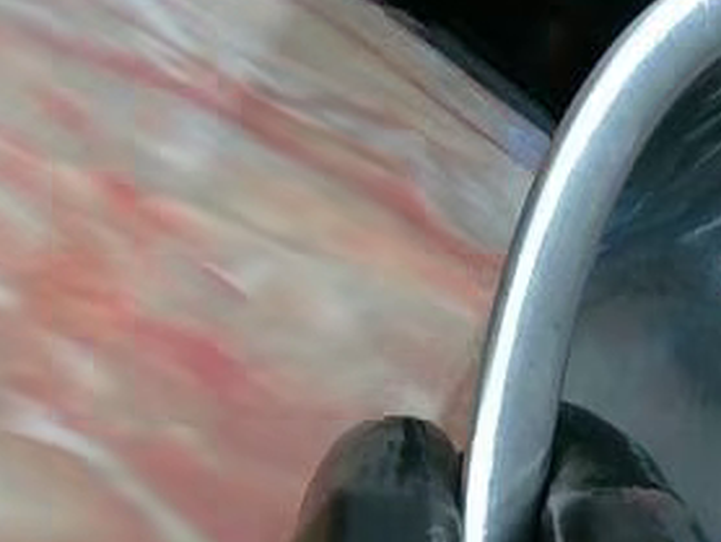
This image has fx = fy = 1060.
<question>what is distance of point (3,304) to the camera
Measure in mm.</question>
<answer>283 mm</answer>
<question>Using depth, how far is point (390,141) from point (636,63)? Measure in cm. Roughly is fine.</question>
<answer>52 cm</answer>
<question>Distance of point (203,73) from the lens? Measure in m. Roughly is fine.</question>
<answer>0.51 m</answer>
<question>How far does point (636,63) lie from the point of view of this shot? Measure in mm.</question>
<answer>97 mm</answer>
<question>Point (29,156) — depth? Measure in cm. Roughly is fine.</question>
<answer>35 cm</answer>
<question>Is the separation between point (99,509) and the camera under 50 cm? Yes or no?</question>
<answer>yes</answer>
